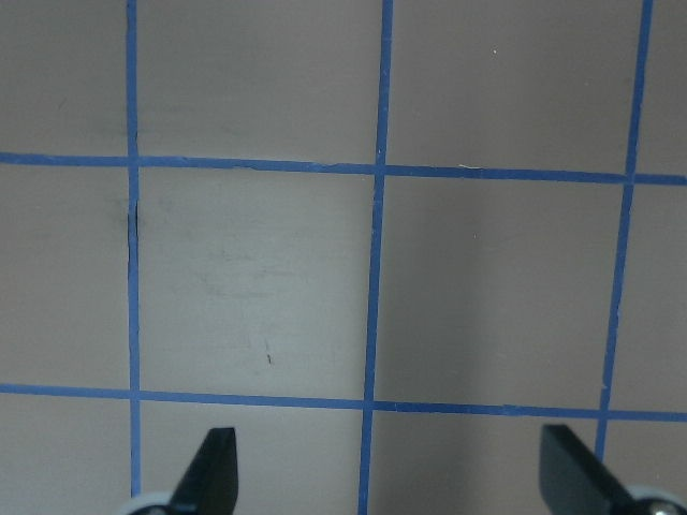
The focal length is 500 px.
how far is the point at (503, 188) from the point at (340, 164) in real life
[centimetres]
16 cm.
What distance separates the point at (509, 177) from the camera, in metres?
0.48 m.
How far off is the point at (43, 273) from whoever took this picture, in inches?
20 in.
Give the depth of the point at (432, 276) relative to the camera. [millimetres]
494 mm.
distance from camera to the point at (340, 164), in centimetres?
48 cm.
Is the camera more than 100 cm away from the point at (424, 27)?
No.
